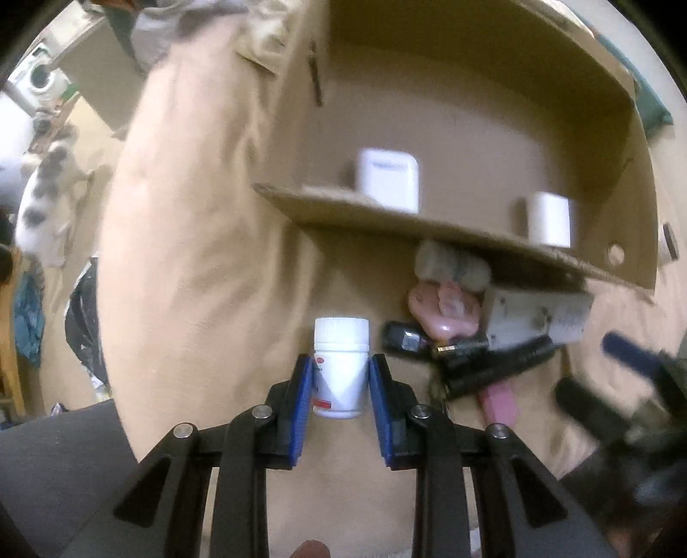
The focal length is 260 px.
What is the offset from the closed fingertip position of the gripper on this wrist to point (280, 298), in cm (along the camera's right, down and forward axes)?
(-3.6, -3.1, 2.6)

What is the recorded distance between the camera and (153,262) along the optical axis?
0.15 meters

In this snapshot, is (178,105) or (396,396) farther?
(178,105)

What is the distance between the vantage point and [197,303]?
15.3 cm

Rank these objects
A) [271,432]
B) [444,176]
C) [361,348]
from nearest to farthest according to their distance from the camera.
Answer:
[271,432]
[361,348]
[444,176]

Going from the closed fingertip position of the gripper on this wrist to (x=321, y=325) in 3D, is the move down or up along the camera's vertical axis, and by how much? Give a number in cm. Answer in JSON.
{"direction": "up", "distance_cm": 1.9}

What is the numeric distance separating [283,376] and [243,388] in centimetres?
2.7

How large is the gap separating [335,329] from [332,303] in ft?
0.14

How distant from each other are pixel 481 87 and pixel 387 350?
244 mm

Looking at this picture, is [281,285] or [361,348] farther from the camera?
[281,285]

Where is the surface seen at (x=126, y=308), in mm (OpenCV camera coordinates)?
(-158, 12, 149)

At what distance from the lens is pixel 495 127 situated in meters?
0.17

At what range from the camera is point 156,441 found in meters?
0.14

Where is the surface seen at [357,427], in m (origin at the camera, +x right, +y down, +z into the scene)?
(0.010, 0.083, 0.147)

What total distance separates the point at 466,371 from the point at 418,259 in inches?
3.02

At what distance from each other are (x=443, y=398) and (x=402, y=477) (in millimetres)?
63

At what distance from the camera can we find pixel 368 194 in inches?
6.11

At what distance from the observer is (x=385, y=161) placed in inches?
6.02

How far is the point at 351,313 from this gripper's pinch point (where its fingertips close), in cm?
3.6

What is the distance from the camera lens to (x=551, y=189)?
17.2cm

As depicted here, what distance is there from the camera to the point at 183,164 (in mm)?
168

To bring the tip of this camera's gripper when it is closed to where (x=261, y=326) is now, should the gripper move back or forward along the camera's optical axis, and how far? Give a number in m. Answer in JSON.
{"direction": "forward", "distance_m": 0.023}

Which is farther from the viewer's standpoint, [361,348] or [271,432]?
[361,348]

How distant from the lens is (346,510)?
13.7 centimetres

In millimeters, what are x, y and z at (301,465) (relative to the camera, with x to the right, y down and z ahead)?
(-25, 110, 141)

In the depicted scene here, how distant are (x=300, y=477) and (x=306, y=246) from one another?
0.15 metres

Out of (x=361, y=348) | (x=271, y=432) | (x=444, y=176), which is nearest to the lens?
(x=271, y=432)
